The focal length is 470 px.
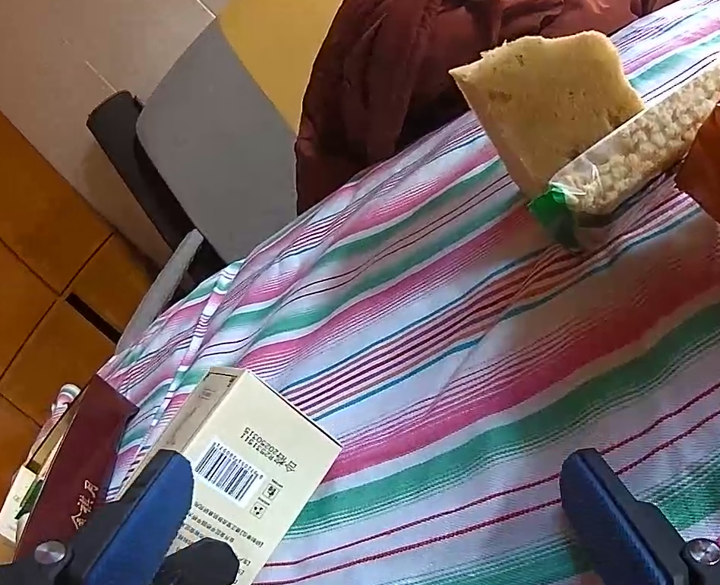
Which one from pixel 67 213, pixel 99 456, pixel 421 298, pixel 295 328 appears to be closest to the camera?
pixel 421 298

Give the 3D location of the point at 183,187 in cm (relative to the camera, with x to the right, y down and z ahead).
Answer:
(-44.1, -26.6, 109.3)

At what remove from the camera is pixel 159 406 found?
0.365 m

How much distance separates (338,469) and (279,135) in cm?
89.5

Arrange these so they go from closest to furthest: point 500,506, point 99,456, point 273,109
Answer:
point 500,506
point 99,456
point 273,109

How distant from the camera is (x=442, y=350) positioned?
0.186 meters

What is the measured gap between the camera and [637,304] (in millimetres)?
135

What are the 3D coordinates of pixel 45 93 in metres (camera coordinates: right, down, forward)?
(-1.052, -0.681, 1.202)

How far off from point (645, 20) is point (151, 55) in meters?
1.283

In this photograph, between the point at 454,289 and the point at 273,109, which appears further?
the point at 273,109

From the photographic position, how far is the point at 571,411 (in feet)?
0.412

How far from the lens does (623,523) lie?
0.073 m

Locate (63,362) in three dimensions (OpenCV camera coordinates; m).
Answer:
(-0.856, 0.187, 1.141)

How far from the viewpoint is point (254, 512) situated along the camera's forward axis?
154 millimetres

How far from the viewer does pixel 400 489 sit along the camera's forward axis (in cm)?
14.7

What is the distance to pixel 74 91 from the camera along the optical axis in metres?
1.203

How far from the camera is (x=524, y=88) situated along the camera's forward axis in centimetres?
15.6

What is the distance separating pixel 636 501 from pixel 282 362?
21.2cm

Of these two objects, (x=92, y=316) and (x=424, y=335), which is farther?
(x=92, y=316)

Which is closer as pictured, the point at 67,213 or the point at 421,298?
the point at 421,298

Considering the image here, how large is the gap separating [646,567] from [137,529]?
9.9cm

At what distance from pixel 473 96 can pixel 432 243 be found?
9.7 centimetres

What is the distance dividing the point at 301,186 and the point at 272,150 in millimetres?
512
